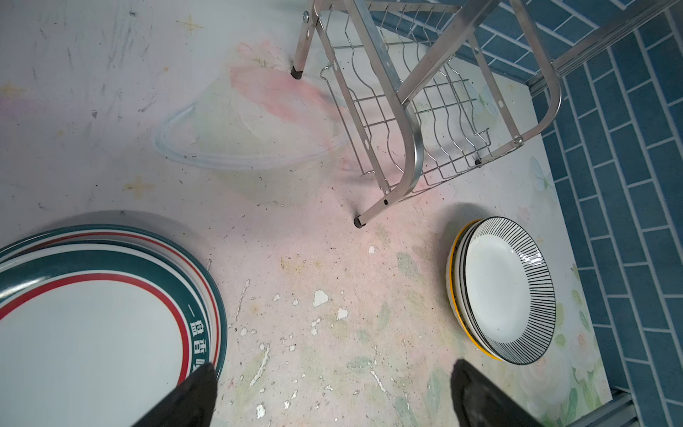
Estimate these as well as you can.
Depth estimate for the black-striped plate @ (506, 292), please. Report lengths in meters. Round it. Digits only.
0.40
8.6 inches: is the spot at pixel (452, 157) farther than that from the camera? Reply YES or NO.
YES
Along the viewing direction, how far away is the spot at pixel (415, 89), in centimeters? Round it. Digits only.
19
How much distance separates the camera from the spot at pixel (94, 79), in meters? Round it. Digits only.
0.25
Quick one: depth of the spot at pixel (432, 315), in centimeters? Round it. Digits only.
36
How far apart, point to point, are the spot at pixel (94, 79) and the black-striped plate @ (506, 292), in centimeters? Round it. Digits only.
61
